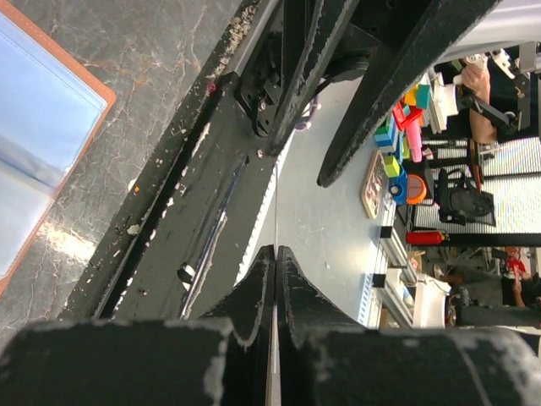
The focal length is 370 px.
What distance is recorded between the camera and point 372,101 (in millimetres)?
117

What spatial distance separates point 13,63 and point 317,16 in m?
0.201

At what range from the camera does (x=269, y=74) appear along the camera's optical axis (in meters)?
0.442

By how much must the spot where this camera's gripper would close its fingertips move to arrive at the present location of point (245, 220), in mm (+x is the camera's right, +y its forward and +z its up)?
(-29, 252, 0)

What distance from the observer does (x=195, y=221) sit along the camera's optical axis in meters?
0.344

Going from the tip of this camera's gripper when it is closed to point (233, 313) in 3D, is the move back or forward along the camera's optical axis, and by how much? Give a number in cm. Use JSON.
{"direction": "back", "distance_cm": 7.1}

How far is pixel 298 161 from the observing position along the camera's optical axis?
50.6cm

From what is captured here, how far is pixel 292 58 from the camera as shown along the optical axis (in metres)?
0.145

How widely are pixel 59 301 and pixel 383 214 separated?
687 mm

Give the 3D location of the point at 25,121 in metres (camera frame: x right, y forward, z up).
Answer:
(-0.147, 0.223, 0.049)

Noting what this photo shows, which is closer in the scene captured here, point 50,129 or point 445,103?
point 50,129

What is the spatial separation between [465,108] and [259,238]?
130.2cm

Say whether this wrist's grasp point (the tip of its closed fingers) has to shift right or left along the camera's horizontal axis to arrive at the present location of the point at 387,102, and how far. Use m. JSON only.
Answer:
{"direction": "right", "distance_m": 0.035}

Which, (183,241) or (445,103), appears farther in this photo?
(445,103)

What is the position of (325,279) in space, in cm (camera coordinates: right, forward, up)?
(8.3, 55.2, -11.6)

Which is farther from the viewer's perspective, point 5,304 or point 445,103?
point 445,103

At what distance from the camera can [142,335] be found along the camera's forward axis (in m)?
0.033

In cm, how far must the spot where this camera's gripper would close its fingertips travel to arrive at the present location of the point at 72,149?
17.2

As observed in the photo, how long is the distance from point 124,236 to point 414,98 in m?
0.736

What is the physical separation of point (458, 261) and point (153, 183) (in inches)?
166.13

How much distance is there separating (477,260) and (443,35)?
4350mm

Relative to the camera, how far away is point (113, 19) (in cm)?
28.4

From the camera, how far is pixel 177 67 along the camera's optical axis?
1.098ft

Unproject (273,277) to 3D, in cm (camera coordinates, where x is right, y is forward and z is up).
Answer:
(0.1, 10.5, -2.1)

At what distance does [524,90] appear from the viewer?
1.201 metres

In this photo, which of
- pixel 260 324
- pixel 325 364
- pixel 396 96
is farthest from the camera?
pixel 396 96

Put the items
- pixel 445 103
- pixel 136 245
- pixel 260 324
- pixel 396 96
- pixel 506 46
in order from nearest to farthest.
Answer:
1. pixel 260 324
2. pixel 396 96
3. pixel 136 245
4. pixel 506 46
5. pixel 445 103
